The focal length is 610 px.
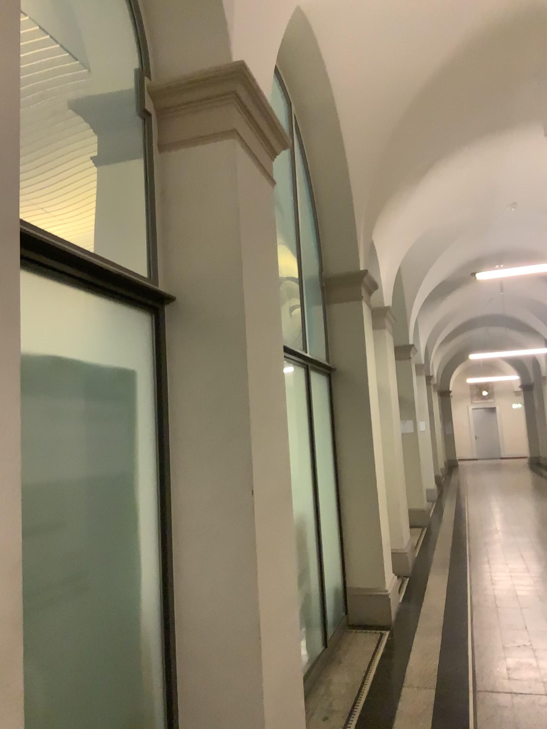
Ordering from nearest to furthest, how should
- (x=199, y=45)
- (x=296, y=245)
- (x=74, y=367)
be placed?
(x=74, y=367), (x=199, y=45), (x=296, y=245)

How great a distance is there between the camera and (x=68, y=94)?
6.36 ft

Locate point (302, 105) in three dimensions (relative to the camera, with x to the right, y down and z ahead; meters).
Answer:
(0.24, -2.04, 4.95)

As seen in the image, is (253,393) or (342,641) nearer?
(253,393)

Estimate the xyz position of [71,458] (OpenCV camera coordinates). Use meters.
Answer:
(-0.59, 0.30, 1.78)

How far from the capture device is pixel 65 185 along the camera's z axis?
6.20 ft

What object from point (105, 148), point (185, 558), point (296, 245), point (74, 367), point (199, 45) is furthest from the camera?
point (296, 245)

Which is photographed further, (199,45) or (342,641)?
(342,641)

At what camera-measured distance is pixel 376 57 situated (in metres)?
4.72

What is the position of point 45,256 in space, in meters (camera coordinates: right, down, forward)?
(-0.62, -0.28, 1.67)

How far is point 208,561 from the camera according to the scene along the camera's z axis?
88.5 inches

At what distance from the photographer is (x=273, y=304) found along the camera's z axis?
2475 mm

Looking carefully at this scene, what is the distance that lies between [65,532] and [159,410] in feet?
2.28

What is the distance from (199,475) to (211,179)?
116 cm

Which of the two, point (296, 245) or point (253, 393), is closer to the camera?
point (253, 393)

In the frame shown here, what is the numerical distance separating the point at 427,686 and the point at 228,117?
3.48m

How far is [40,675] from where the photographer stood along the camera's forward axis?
1.57 metres

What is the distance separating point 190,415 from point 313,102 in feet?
11.5

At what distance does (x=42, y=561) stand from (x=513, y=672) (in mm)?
3483

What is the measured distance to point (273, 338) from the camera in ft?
8.25

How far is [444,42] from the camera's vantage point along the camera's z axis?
484 centimetres

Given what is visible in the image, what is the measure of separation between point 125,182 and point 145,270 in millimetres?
341

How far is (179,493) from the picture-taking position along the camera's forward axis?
231 centimetres
